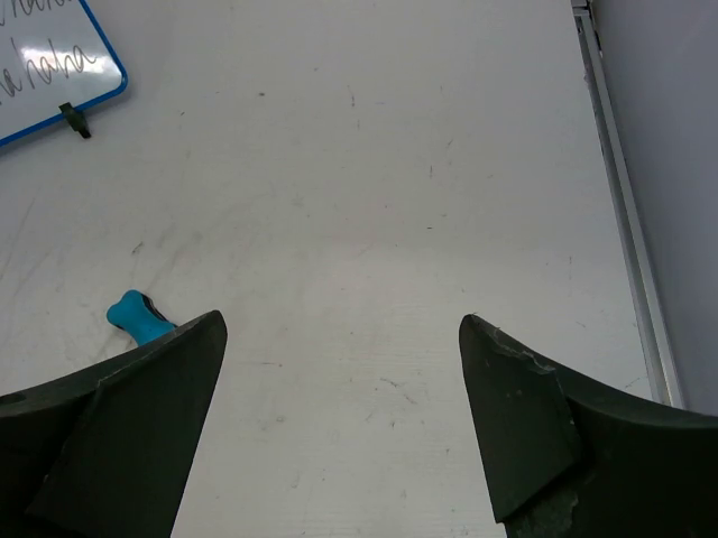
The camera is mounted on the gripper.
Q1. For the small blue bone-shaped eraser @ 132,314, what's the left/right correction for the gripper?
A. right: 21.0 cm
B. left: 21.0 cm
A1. B

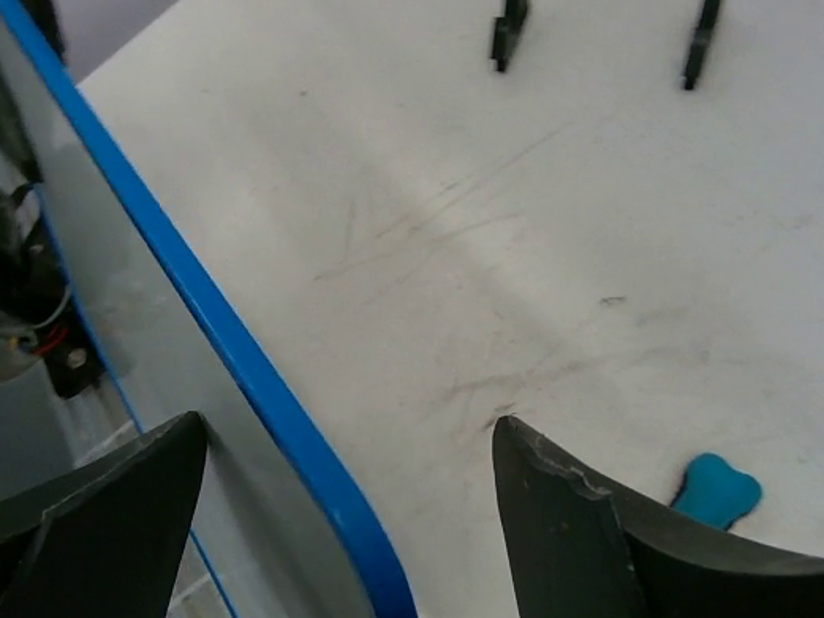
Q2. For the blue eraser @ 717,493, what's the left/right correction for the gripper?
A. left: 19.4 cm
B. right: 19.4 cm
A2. B

